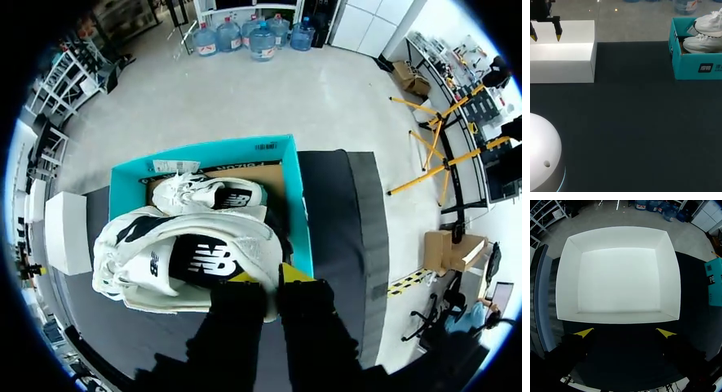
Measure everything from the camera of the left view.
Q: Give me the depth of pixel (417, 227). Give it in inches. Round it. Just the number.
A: 50
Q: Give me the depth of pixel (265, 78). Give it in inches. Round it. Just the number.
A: 55
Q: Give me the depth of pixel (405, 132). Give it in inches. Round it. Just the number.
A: 55
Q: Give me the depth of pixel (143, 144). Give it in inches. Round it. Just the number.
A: 48
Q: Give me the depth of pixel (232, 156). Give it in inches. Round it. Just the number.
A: 13
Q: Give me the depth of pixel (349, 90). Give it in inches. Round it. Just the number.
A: 56
